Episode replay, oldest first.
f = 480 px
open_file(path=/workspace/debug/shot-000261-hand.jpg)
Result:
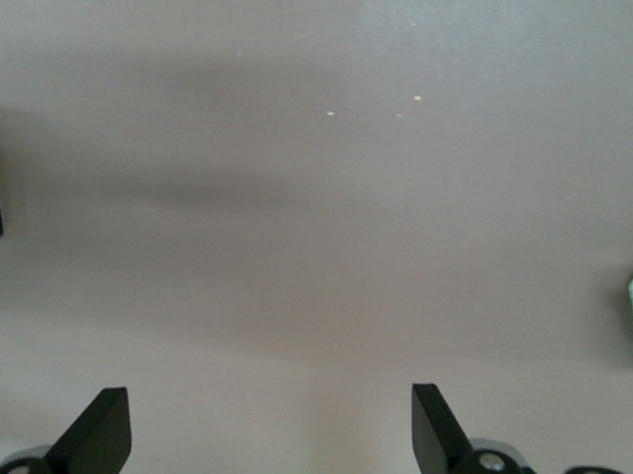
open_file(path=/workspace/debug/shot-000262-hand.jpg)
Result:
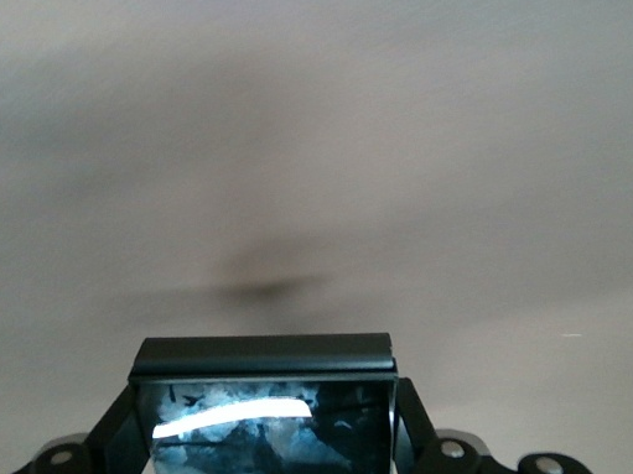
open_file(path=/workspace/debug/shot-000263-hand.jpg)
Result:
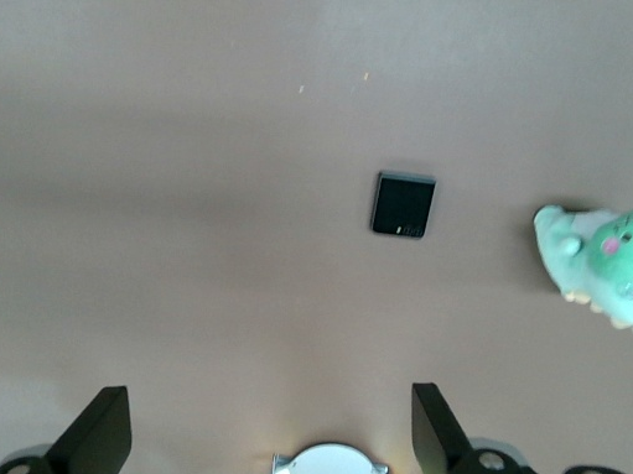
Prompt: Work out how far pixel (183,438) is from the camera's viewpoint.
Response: 777 mm

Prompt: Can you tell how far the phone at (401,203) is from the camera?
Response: 637 mm

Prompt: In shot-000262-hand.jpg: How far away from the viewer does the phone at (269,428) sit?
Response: 135 mm

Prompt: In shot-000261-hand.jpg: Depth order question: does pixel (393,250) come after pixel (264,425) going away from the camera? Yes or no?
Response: No

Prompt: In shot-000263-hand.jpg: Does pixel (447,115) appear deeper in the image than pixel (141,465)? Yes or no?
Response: No

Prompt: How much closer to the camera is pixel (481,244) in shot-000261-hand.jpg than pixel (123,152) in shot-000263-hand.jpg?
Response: 123 mm

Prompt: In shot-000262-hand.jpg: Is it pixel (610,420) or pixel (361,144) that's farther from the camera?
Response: Pixel (610,420)

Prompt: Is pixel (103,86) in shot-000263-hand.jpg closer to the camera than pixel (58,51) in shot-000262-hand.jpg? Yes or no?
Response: No

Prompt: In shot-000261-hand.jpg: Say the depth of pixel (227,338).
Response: 547 mm

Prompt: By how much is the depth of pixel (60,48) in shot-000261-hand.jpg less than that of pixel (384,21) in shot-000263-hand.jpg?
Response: 133 mm

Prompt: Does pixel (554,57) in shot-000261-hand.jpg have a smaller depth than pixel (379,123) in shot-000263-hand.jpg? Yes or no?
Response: Yes

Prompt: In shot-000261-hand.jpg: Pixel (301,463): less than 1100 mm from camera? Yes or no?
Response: Yes

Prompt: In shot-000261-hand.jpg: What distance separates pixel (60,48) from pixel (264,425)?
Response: 472 mm

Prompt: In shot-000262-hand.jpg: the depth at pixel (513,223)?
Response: 191 mm

